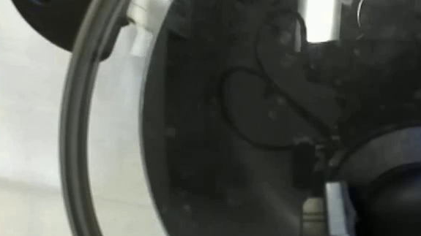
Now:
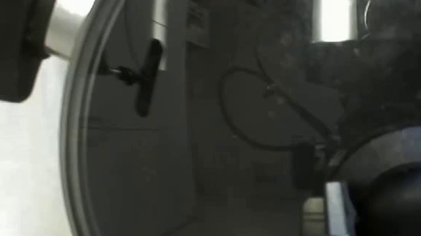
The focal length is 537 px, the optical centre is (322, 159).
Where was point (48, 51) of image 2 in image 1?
[128, 20]
